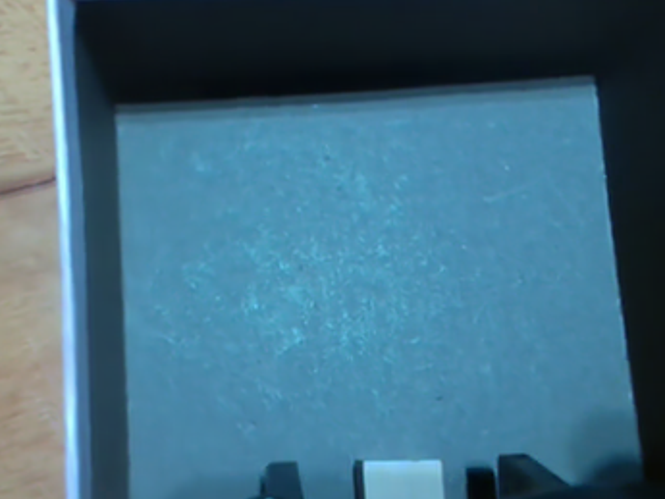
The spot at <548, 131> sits 26 centimetres from the camera.
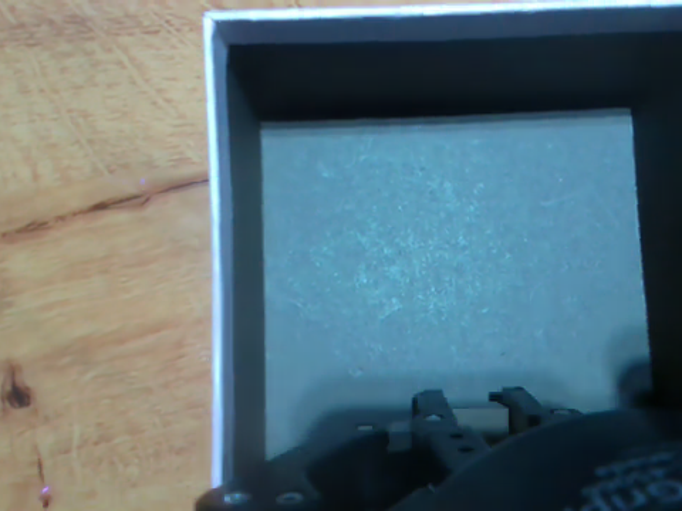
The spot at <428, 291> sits 23 centimetres from the camera.
